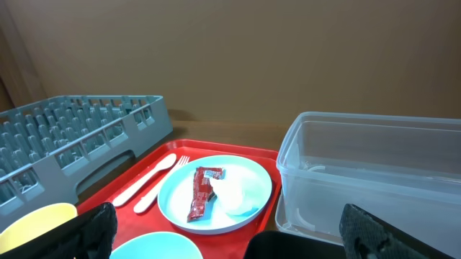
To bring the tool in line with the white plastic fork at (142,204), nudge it left.
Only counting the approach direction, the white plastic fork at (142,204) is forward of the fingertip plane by 221mm.
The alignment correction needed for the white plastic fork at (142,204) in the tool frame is 141mm to the left and 200mm down.
